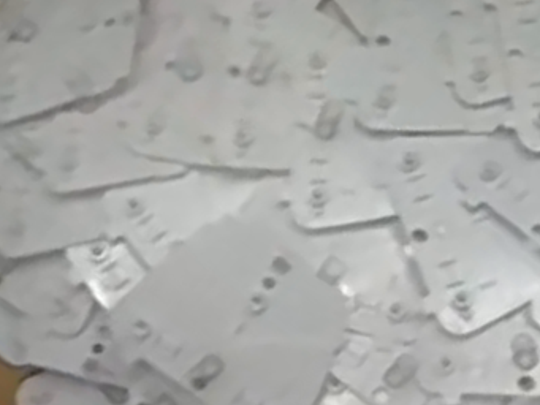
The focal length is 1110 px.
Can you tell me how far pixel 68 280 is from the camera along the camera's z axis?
1.486 ft

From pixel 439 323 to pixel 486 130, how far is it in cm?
8.1

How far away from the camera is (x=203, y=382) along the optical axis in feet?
1.400

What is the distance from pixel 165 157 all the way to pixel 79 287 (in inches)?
2.50

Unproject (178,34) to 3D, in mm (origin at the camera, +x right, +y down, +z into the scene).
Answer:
(-39, -72, 474)

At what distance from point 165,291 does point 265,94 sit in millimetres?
94

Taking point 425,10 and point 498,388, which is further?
point 425,10

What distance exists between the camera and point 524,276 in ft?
1.399

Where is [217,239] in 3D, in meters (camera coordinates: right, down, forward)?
(-0.020, 0.014, 0.422)

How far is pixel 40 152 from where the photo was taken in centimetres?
46.3

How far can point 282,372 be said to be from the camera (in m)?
0.423

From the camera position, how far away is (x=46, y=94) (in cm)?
47.0

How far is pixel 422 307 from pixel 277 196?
0.237 ft

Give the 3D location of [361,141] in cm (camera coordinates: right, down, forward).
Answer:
(3.7, -2.5, 45.0)

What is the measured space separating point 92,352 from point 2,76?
12.4 cm

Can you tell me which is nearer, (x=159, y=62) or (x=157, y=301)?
(x=157, y=301)

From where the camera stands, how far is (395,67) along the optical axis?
1.509 ft

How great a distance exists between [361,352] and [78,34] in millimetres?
181

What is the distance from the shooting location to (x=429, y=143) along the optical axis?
447 mm

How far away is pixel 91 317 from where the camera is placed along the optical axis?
0.456 meters
